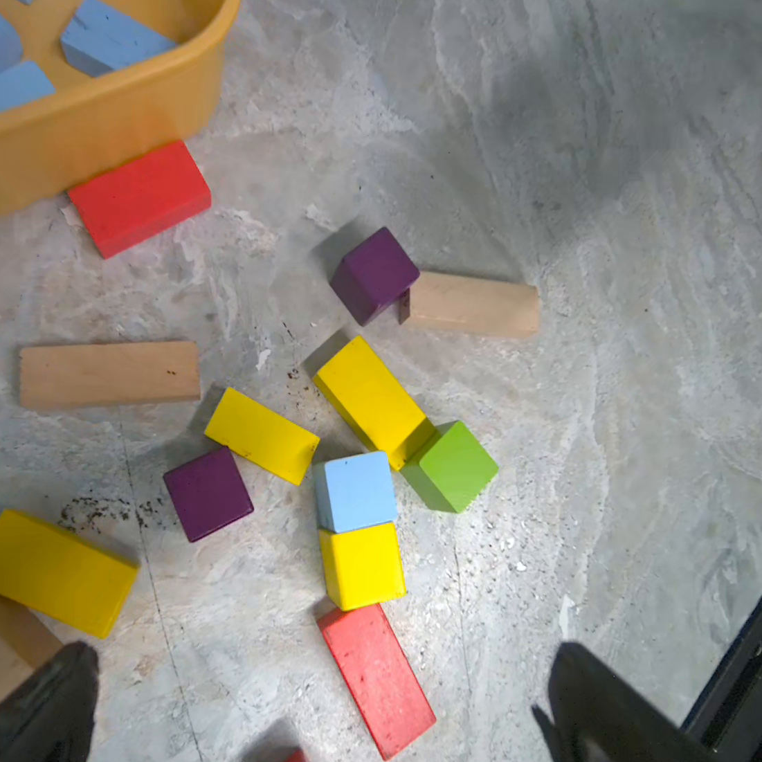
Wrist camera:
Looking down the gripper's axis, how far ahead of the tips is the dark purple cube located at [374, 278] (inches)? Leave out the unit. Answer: 6.3
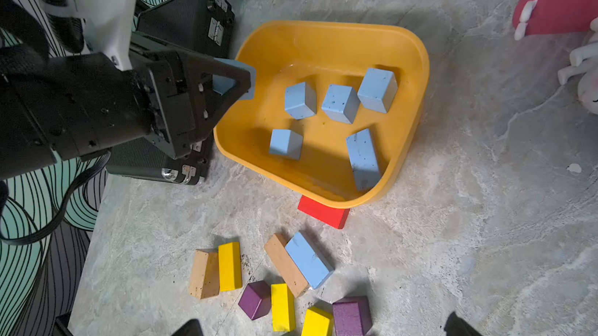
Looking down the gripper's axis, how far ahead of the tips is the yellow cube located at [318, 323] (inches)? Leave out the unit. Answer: 4.6
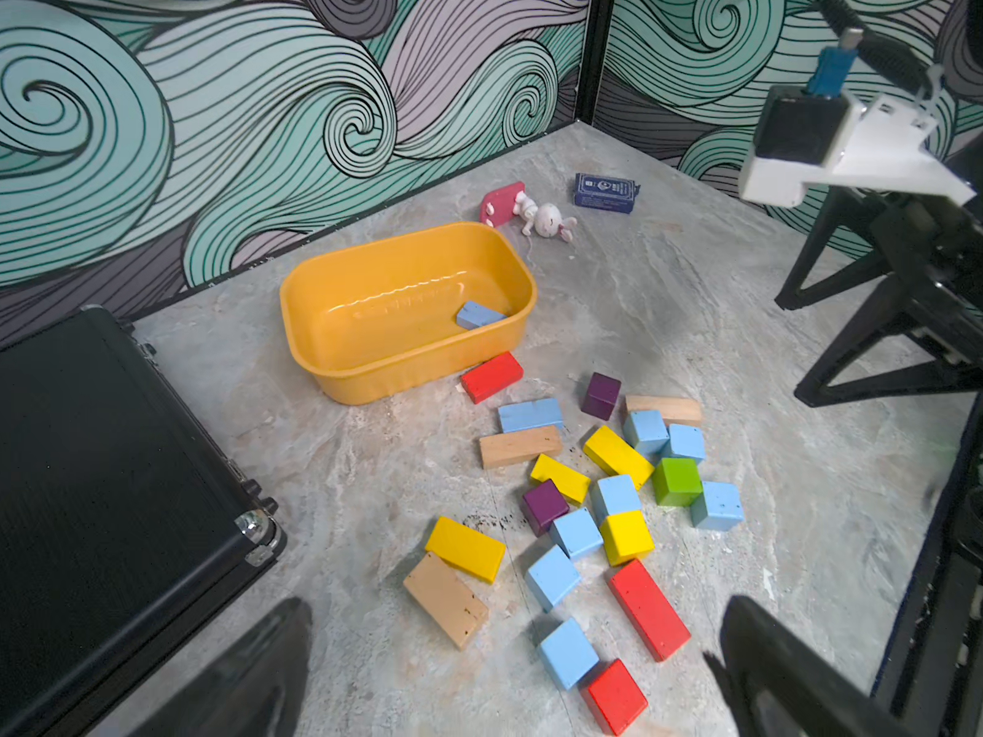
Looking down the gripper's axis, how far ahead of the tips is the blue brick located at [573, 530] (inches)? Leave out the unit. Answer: 7.0
